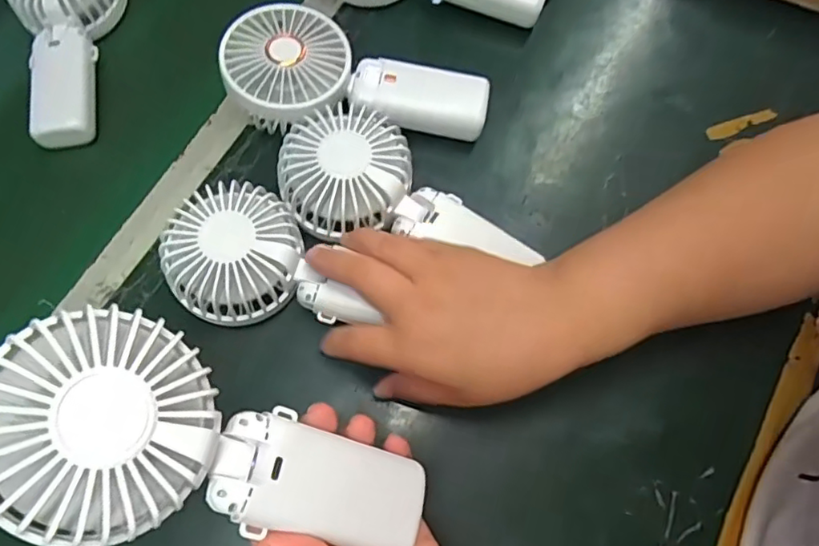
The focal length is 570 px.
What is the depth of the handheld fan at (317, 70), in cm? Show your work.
Edge pixels: (218, 66), (489, 82)
Physical span ≈ 19.2 cm
Apparent span = √((489 − 218)² + (82 − 66)²) = 271 px
Depth = focal length × physical span / apparent span = 570 × 19.2 / 271 = 40.4 cm
